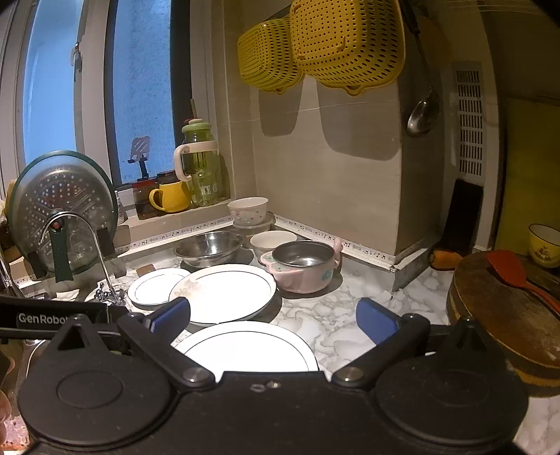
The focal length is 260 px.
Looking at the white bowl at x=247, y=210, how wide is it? ~95 mm.
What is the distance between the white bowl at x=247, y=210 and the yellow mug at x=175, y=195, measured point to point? ~203 mm.
